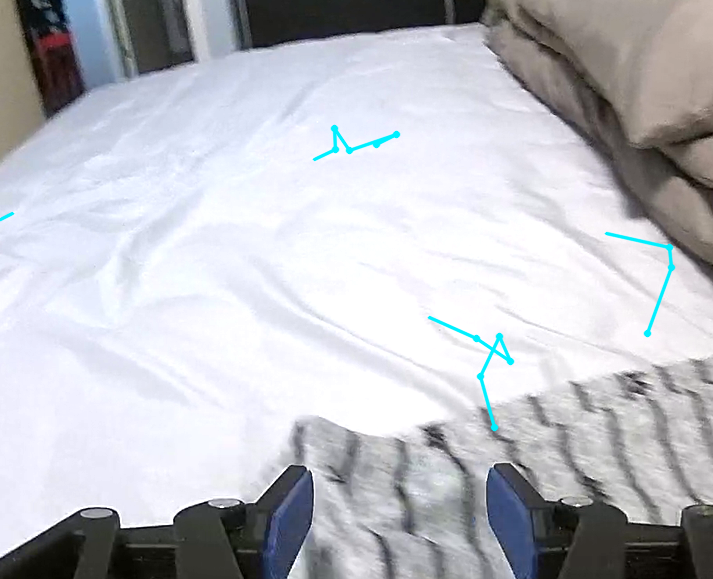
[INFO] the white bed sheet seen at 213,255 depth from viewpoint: 484 mm
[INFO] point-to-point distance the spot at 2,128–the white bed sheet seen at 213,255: 1850 mm
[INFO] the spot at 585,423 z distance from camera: 287 mm
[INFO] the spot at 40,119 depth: 2076 mm
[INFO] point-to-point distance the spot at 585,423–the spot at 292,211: 336 mm
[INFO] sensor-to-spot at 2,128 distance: 1791 mm
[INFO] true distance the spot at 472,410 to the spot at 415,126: 451 mm
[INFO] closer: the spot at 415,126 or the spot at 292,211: the spot at 292,211
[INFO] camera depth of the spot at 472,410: 309 mm
